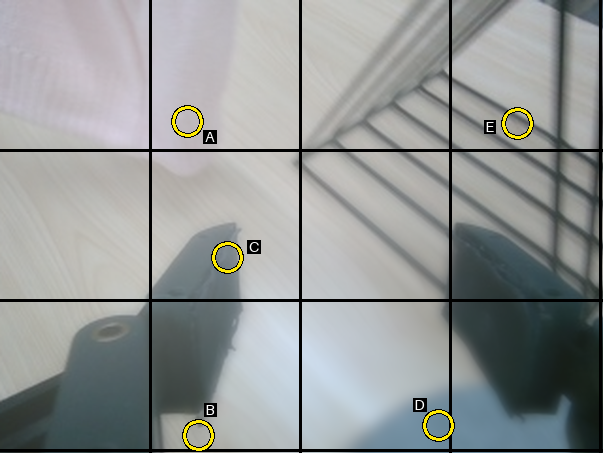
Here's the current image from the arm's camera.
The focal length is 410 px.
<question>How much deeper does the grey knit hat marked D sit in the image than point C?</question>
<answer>3.6 inches</answer>
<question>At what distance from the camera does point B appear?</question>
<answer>7.3 inches</answer>
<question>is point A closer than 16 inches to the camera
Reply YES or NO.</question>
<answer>YES</answer>
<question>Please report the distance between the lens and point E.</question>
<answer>12.0 inches</answer>
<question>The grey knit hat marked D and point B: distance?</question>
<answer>4.3 inches</answer>
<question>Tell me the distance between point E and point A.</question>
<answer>9.4 inches</answer>
